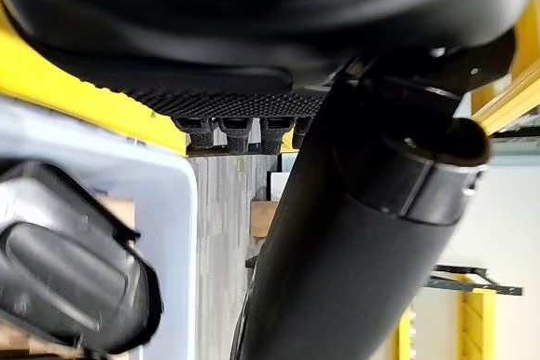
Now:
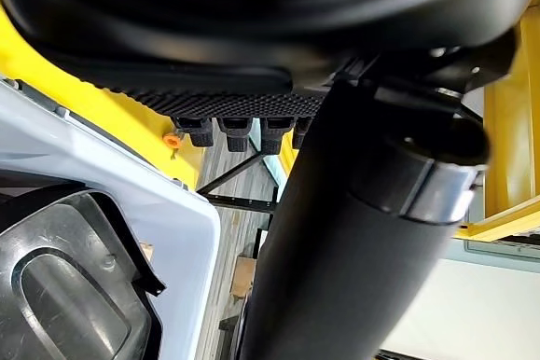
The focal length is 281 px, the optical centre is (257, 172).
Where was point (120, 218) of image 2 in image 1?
[76, 184]
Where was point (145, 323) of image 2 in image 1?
[140, 270]
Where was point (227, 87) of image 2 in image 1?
on the gripper
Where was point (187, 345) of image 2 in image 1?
[187, 284]
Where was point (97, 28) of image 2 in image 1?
on the gripper
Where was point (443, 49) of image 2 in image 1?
on the gripper
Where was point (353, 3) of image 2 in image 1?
on the gripper
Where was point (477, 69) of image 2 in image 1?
on the gripper
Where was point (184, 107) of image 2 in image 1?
on the gripper
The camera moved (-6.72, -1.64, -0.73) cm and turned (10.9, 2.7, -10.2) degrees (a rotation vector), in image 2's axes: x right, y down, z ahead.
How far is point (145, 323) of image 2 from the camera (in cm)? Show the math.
Match in image 1: (140, 270)
Lens distortion: small
Without the rotation = (140, 270) rotated by (-10.9, -2.7, 10.2) degrees = (91, 311)
Shift in x = 91 - 145 = -54 px
Pixels from centre = 91 - 257 = -166 px
Depth = (focal length · move right - pixels from centre · move ahead) / shift = (281 · (-6.72) - (-166) · (-0.73)) / (-54) = (-1888.32 - 121.18) / (-54) = -2009.5 / (-54) = 37.2 cm
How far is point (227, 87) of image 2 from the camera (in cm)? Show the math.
Match in image 1: it moves with the camera, so can't triangulate
Depth ≈ 6.3 cm
